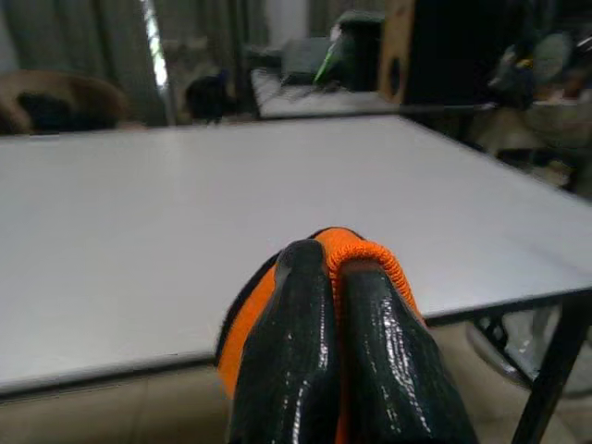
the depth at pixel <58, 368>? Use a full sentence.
Pixel <58, 368> lies at roughly 246 millimeters from the camera.
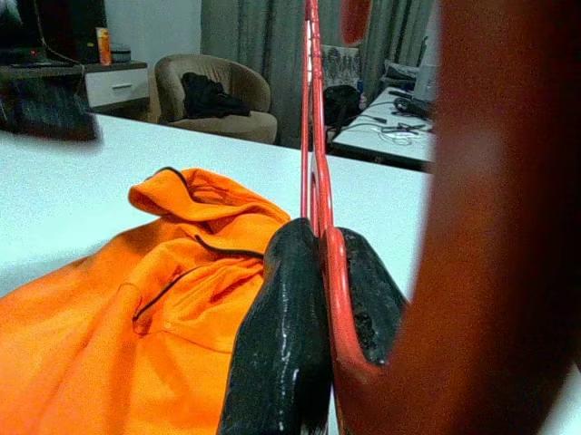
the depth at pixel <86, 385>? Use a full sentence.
Pixel <86, 385> lies at roughly 205 millimeters from the camera.
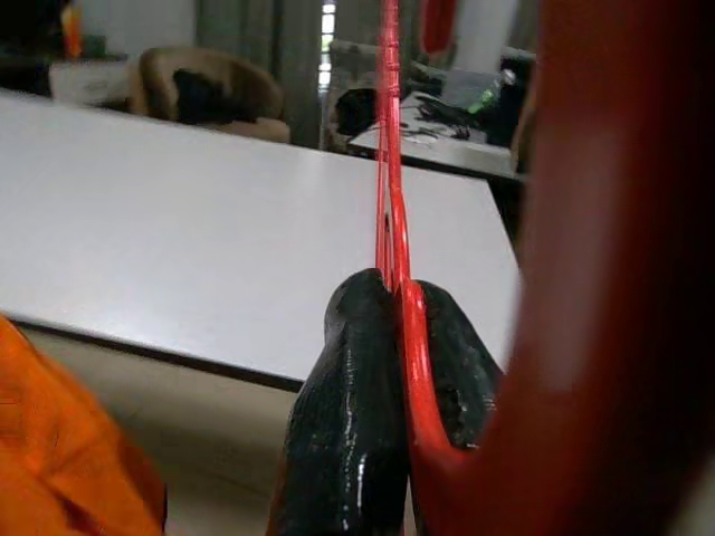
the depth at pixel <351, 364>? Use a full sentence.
Pixel <351, 364> lies at roughly 61 millimeters from the camera.
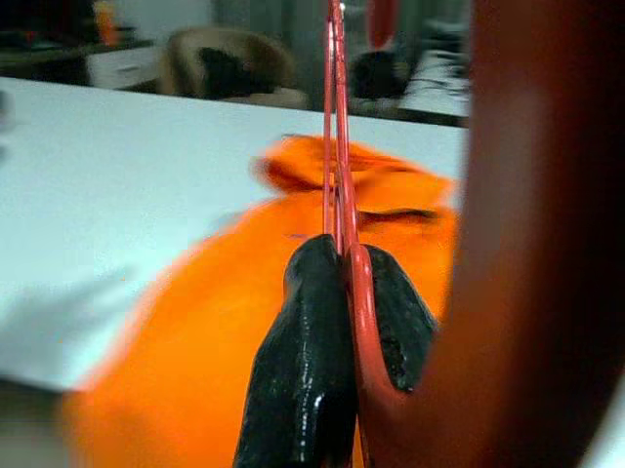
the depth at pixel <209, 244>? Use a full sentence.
Pixel <209, 244> lies at roughly 314 millimeters from the camera.
